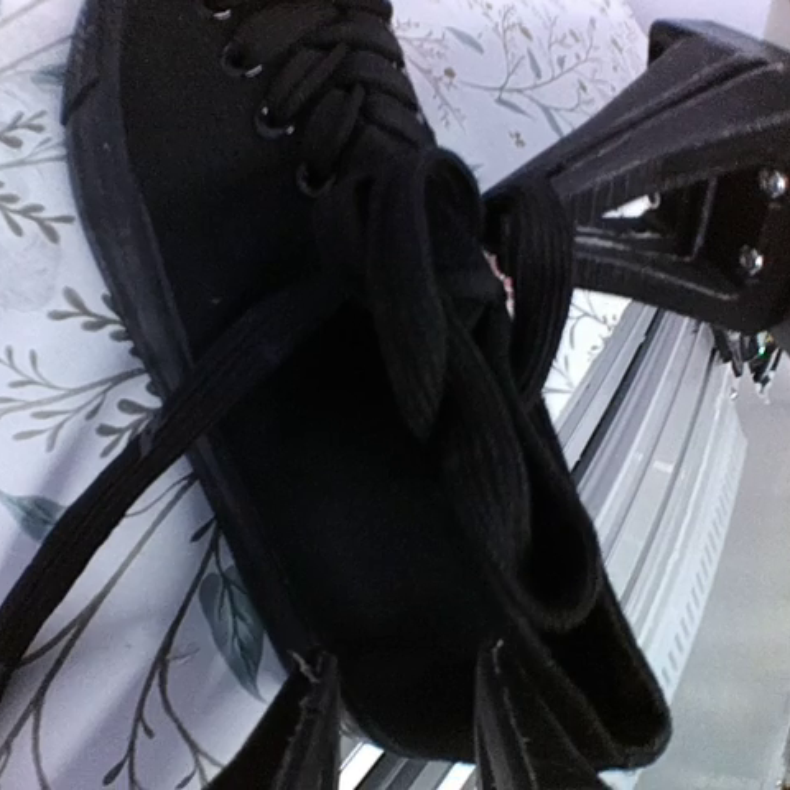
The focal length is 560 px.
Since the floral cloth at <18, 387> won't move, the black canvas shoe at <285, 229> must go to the left in the image to meet it.
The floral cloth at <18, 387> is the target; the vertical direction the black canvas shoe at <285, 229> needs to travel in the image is down.
